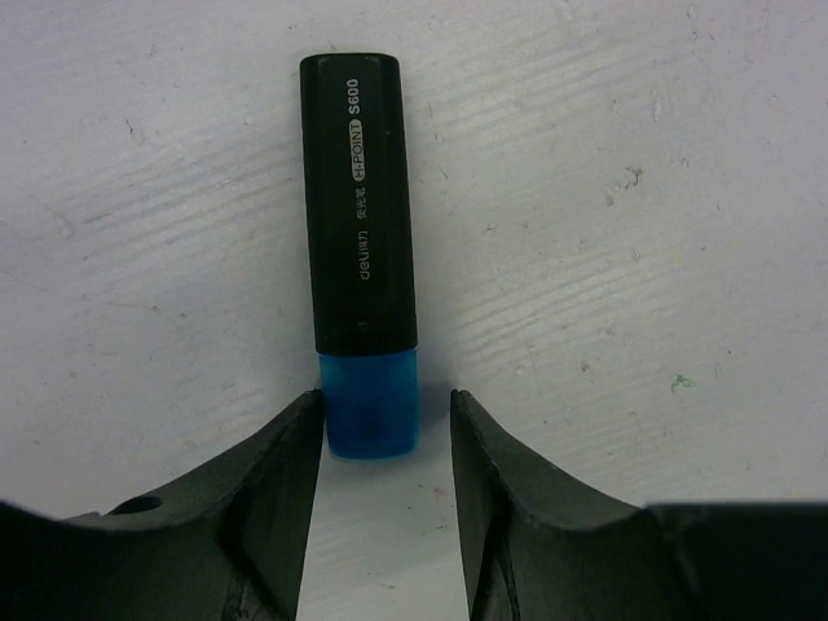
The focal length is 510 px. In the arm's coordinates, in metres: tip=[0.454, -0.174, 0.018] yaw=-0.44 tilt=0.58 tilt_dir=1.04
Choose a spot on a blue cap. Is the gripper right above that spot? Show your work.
Blue cap: at (369, 391)
Going straight down, the gripper lands at: (394, 397)
Offset right in the picture ≈ -0.007 m
Offset up in the picture ≈ 0.006 m
Picture right, in the arm's axes = (cos(yaw), sin(yaw)) = (cos(-0.44), sin(-0.44)) = (0.905, -0.426)
Picture up, in the arm's axes = (-sin(yaw), cos(yaw)) = (0.426, 0.905)
Move = offset right × picture right + offset up × picture up = -0.007 × (0.905, -0.426) + 0.006 × (0.426, 0.905) = (-0.004, 0.008) m
Target = tip + move = (0.454, -0.174) + (-0.004, 0.008) = (0.450, -0.166) m
Distance to move = √((-0.004)² + 0.008²) = 0.009 m
Lined up (within 0.02 m)? 0.009 < 0.02, so yes
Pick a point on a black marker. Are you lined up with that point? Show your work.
Black marker: at (352, 96)
Going straight down, the gripper lands at: (394, 397)
Offset right in the picture ≈ -0.010 m
Offset up in the picture ≈ 0.082 m
Picture right, in the arm's axes = (cos(yaw), sin(yaw)) = (cos(-0.44), sin(-0.44)) = (0.905, -0.426)
Picture up, in the arm's axes = (-sin(yaw), cos(yaw)) = (0.426, 0.905)
Move = offset right × picture right + offset up × picture up = -0.010 × (0.905, -0.426) + 0.082 × (0.426, 0.905) = (0.026, 0.078) m
Target = tip + move = (0.454, -0.174) + (0.026, 0.078) = (0.480, -0.096) m
Distance to move = √(0.026² + 0.078²) = 0.082 m
Lined up (within 0.02 m)? 0.082 ≥ 0.02, so no
